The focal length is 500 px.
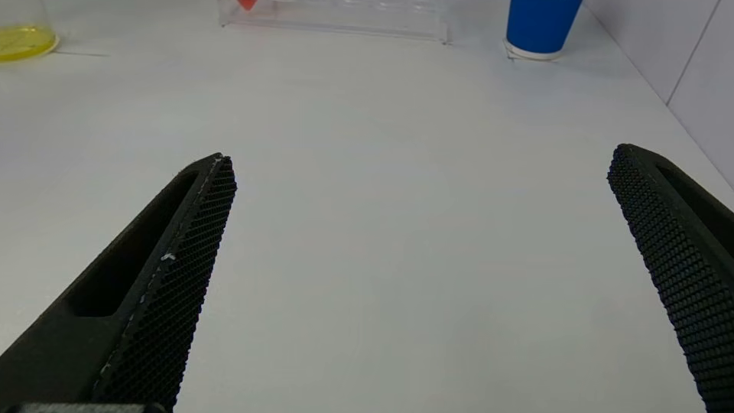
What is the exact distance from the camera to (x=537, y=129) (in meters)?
0.40

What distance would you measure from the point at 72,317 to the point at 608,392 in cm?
22.9

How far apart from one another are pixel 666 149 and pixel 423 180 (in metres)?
0.21

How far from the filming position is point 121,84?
0.41 meters

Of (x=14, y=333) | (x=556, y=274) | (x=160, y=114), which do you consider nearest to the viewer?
(x=14, y=333)

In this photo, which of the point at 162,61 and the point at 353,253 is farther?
the point at 162,61

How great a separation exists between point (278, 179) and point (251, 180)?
0.02m

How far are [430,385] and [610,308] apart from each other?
0.11 metres

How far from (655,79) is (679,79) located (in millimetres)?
38

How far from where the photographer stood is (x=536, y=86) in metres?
0.45

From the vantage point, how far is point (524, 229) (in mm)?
308

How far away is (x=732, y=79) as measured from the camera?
0.36 meters

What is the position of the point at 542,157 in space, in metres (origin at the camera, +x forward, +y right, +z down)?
(0.367, 0.132, -0.037)

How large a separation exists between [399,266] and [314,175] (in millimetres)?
94

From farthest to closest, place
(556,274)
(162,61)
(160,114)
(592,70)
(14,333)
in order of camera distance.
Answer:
(592,70) → (162,61) → (160,114) → (556,274) → (14,333)

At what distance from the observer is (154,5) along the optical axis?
538mm

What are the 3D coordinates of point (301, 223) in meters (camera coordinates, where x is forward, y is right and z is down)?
(0.302, -0.039, 0.010)

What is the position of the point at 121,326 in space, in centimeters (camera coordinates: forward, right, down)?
(7.8, -3.7, 1.8)

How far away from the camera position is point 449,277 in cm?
27.7

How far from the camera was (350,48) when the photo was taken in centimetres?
48.7

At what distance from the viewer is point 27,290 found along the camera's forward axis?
257 millimetres

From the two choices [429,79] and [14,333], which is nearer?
[14,333]
